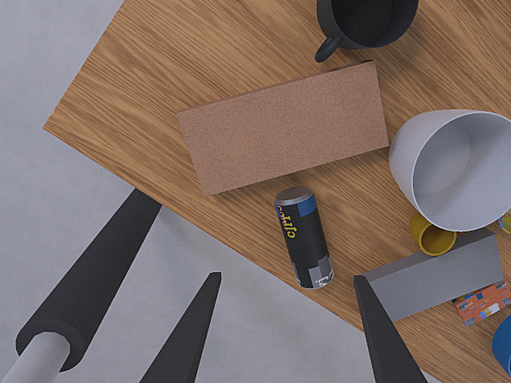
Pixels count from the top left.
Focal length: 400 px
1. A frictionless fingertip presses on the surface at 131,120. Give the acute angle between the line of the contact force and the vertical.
0°.
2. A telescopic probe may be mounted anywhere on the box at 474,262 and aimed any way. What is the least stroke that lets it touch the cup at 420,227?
0.018 meters.
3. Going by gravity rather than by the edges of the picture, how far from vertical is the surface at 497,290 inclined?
90°.
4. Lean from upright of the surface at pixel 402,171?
5°.
